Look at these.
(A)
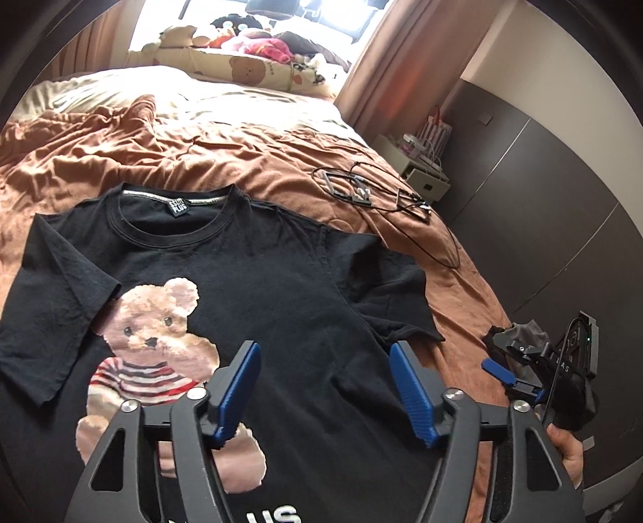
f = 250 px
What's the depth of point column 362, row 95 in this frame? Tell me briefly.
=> About 1064 mm.
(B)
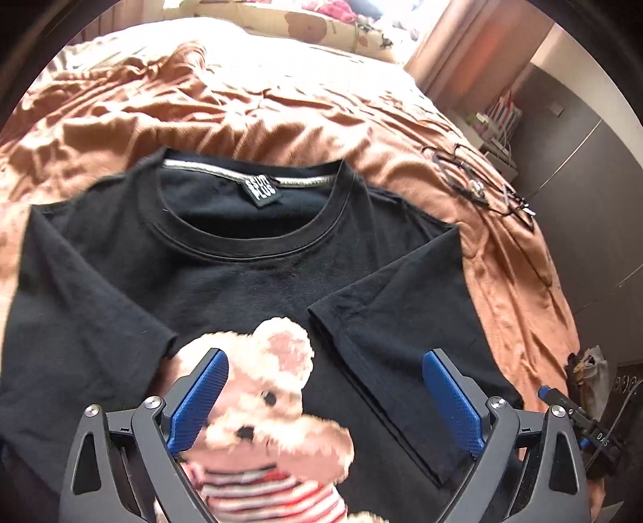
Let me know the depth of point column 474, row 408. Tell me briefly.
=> That's 66 mm.
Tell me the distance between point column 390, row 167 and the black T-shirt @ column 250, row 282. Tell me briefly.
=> It comes to 218 mm.
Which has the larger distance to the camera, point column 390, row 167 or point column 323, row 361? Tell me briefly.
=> Point column 390, row 167 is further.
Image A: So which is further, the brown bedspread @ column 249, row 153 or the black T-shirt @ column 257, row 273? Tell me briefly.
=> The brown bedspread is the more distant one.
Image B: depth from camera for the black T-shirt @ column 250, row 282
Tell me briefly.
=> Its depth is about 183 mm.
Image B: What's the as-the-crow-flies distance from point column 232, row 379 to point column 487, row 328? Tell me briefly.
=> Somewhere around 275 mm.
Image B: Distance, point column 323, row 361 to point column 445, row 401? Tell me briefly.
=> roughly 101 mm
